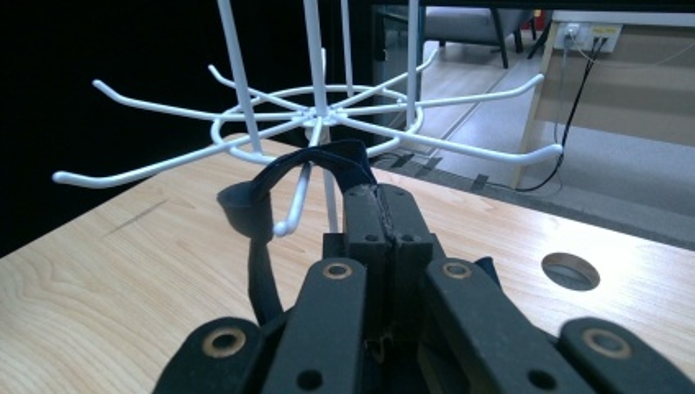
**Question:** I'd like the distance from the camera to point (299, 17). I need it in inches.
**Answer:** The depth is 51.7 inches.

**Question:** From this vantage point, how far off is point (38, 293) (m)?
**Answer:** 0.362 metres or so.

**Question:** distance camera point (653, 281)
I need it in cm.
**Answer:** 32.6 centimetres or so.

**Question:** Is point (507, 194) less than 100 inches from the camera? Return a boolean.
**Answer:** true

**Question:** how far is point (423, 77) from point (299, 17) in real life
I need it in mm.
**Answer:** 1793 millimetres

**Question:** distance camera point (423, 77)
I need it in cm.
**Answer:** That's 288.6 centimetres.

